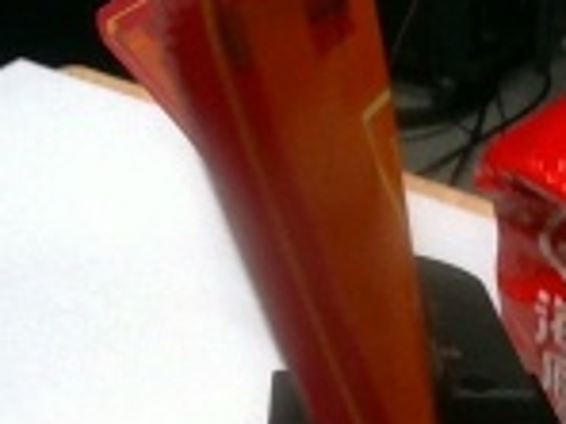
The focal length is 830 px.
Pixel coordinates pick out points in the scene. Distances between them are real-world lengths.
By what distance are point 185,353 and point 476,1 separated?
146.2 cm

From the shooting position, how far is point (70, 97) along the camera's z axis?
27.65 inches

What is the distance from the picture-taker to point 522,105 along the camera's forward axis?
6.106 ft

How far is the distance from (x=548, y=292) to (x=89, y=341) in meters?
0.295

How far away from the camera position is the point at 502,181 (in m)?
0.214

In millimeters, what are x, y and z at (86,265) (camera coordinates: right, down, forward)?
(-119, 34, 511)

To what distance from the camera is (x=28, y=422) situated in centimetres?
41.0

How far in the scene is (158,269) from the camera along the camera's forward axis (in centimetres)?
49.8

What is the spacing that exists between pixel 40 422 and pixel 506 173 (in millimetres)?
290

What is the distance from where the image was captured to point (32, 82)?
0.740 meters

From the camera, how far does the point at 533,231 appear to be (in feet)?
0.713

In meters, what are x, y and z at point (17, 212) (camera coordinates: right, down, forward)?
(-0.179, 0.001, 0.573)

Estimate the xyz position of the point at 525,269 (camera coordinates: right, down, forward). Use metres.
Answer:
(0.068, 0.016, 0.230)

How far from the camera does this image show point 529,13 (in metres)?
1.865

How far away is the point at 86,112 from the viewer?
677 millimetres
